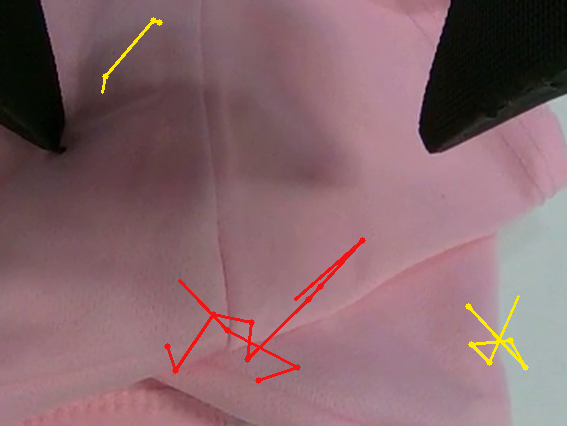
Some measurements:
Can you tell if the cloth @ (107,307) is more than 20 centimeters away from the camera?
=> no
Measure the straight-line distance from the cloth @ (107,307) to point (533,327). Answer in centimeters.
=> around 14.1 centimeters
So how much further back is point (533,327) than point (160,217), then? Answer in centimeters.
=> around 6.7 centimeters
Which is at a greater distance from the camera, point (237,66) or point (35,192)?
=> point (237,66)
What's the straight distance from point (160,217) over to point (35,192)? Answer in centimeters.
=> around 2.9 centimeters
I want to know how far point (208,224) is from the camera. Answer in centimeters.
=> around 14.3 centimeters
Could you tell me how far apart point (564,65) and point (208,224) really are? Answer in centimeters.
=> around 7.9 centimeters
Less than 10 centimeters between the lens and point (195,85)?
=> no
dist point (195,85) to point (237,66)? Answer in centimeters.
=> around 1.4 centimeters
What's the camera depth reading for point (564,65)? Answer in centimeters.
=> around 9.7 centimeters
